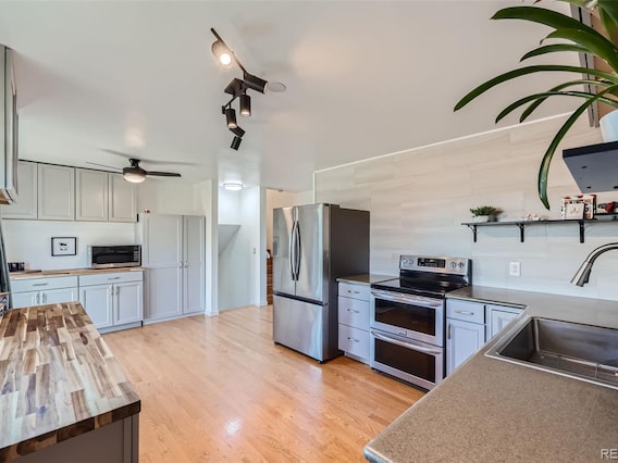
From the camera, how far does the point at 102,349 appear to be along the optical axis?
143cm

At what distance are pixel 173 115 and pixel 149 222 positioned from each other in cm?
272

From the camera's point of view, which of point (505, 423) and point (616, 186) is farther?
point (616, 186)

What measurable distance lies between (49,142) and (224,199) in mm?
3066

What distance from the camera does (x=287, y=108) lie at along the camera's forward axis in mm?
2288

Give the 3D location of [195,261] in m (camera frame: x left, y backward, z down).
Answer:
(1.90, -5.19, 0.50)

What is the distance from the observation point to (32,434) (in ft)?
2.77

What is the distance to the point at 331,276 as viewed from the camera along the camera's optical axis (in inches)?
131

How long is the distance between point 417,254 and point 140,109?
2.84 meters

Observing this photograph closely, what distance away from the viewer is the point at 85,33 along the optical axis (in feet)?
4.95

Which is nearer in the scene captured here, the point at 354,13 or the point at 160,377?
the point at 354,13

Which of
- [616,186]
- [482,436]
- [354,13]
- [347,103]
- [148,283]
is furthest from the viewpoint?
[148,283]

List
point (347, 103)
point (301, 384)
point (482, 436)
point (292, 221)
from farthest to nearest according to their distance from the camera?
point (292, 221), point (301, 384), point (347, 103), point (482, 436)

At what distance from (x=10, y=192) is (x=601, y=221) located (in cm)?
372

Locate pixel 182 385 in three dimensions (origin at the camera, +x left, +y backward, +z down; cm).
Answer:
(116, -285, 142)

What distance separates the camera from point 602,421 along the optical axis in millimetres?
661

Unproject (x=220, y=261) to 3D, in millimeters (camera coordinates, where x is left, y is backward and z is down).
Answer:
(1827, -6390, 623)

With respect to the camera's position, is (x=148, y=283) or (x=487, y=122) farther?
(x=148, y=283)

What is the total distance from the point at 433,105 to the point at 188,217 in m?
4.15

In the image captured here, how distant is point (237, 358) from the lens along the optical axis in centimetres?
344

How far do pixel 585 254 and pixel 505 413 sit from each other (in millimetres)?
2204

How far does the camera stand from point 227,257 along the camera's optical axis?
634 cm

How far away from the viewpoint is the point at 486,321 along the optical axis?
2170 millimetres
